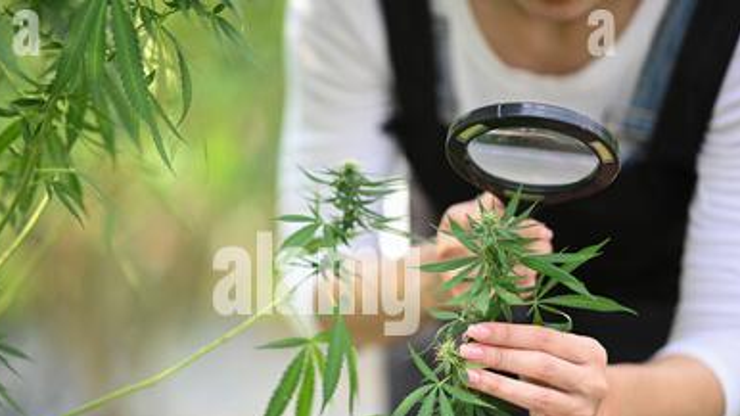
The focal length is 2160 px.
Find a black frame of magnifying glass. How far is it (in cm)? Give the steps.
Position in the image: (533, 121)
Edge pixels: (447, 138), (618, 158)
Size in the image = √((618 − 447)² + (158 − 138)²) = 172 px
Real size ≈ 11.0 cm
Depth = focal length × real size / size in the image = 2160 × 11.0 / 172 = 138.1 cm
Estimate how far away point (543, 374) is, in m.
1.426
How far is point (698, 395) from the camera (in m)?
1.698
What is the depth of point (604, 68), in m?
1.820
